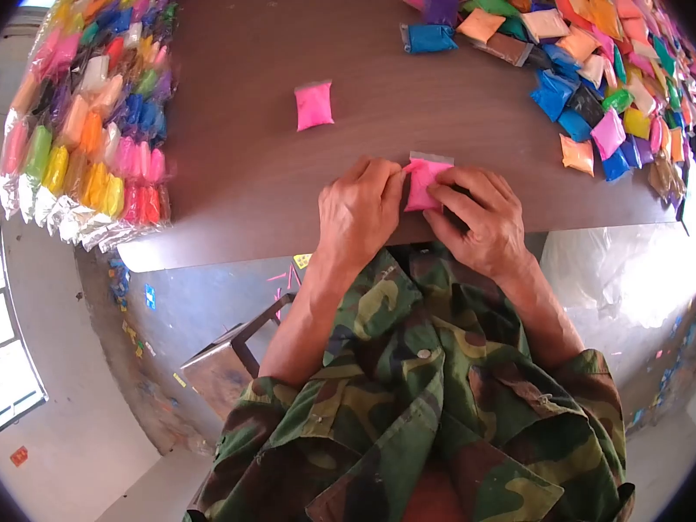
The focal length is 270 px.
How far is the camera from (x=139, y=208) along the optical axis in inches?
12.44

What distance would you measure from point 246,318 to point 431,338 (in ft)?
3.74

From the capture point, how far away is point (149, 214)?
0.34 m

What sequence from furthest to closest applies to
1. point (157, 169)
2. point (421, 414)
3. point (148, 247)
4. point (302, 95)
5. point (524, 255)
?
point (148, 247)
point (157, 169)
point (302, 95)
point (524, 255)
point (421, 414)

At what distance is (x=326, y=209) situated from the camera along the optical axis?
0.901ft

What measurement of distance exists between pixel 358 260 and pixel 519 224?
0.597 feet

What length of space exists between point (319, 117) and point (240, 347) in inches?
27.36

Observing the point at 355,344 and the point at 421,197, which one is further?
the point at 355,344

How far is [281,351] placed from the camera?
30.9cm

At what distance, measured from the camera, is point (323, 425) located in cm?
19.5

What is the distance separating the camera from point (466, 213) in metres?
0.25

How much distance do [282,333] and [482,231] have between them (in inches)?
10.12

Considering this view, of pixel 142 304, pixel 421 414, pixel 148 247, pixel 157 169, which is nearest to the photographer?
pixel 421 414

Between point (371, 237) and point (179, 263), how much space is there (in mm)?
388

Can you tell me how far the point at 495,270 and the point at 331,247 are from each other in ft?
0.60

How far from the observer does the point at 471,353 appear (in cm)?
27.7

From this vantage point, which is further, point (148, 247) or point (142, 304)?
point (142, 304)

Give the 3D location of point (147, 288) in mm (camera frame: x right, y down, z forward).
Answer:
(-1320, 187, 1389)

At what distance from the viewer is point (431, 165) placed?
0.29 m

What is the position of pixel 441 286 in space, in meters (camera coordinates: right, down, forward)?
(0.137, 0.038, 0.376)

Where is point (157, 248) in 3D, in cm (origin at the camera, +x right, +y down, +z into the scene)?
(-39.1, -2.5, 44.6)

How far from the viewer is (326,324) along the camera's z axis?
309 mm

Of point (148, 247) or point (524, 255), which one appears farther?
point (148, 247)
